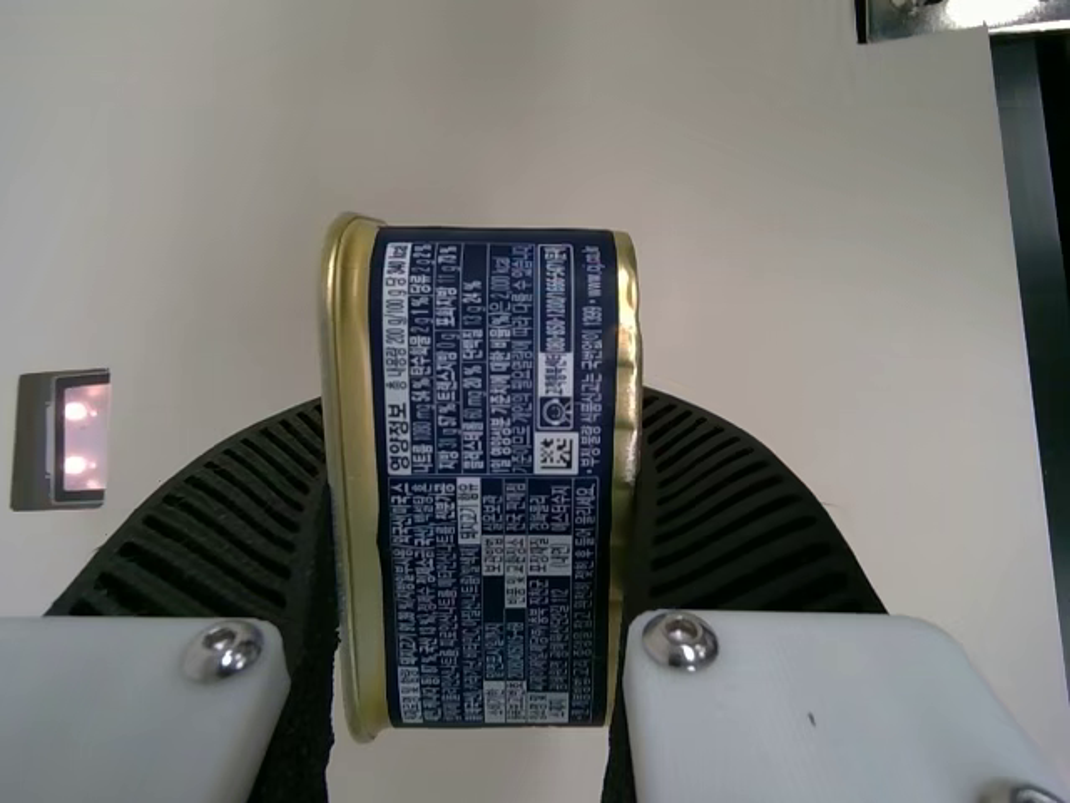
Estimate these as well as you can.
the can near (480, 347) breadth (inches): 2
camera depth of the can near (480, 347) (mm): 97
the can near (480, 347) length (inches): 3
